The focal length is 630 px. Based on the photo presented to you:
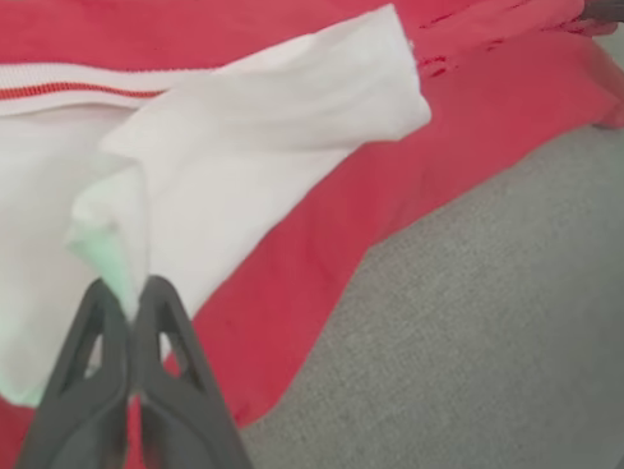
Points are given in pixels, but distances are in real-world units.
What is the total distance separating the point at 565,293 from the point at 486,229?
53 mm

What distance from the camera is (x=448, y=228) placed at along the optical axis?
0.893ft

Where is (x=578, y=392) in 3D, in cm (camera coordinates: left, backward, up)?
(-10.3, -29.1, -6.3)

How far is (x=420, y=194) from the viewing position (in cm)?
25.8

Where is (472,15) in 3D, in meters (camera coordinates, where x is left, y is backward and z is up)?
(-0.073, -0.315, 0.103)

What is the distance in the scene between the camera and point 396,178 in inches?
9.31

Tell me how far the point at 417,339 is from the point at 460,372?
2.3 cm

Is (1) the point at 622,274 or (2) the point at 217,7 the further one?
(1) the point at 622,274

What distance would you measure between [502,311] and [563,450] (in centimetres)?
5.4

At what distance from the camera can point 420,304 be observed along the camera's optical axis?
0.246 metres

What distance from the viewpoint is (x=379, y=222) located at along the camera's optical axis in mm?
227

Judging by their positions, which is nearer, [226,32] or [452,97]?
[226,32]

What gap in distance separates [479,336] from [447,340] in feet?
0.062

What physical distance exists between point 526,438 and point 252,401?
136mm

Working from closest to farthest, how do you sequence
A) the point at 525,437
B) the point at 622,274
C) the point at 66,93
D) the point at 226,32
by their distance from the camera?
the point at 66,93, the point at 226,32, the point at 525,437, the point at 622,274

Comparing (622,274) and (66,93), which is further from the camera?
(622,274)

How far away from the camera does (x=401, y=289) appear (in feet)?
0.793

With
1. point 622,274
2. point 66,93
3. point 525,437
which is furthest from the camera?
point 622,274

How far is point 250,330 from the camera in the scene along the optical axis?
0.167 m

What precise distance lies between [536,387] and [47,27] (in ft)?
0.740

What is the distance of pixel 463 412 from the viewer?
9.62 inches

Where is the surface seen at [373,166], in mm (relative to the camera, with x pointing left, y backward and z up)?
(-20, -224, 23)

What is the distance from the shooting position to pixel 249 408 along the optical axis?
6.40 inches
